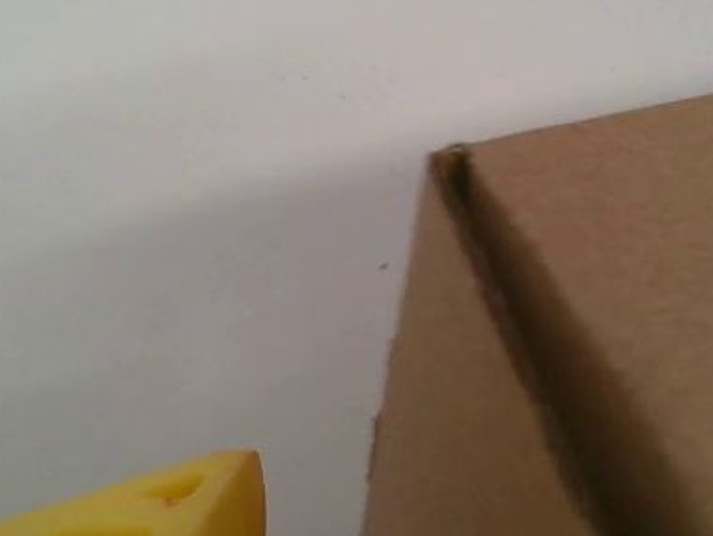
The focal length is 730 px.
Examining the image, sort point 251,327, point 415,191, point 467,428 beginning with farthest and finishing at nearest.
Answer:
point 415,191
point 251,327
point 467,428

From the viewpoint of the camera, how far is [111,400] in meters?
0.154

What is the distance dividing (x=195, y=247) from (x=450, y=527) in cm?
10.5

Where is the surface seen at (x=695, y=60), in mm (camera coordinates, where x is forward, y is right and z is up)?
(227, 111, 68)

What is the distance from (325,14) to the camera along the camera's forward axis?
221mm

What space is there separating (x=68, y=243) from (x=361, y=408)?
0.077 meters

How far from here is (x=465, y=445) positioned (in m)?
0.080

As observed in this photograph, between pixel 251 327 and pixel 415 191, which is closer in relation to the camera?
pixel 251 327

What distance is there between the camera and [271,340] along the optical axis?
0.537 feet

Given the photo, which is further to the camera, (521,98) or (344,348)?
(521,98)

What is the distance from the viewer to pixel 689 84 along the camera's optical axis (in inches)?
8.67

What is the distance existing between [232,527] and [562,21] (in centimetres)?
19.9

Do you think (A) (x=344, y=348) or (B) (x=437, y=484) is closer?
(B) (x=437, y=484)

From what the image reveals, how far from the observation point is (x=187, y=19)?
0.214 m

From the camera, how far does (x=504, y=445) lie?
0.071 metres

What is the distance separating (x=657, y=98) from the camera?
21.6 centimetres

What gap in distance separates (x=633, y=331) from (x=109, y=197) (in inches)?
5.80

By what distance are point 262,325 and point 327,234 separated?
0.029 metres

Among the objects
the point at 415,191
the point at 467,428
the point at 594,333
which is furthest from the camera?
the point at 415,191

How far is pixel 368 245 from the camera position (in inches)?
7.03

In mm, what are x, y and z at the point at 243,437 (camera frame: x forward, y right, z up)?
(152, -22, -34)

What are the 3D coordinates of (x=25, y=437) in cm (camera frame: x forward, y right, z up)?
(14.9, -6.4, -3.3)

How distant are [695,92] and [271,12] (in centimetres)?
13.4
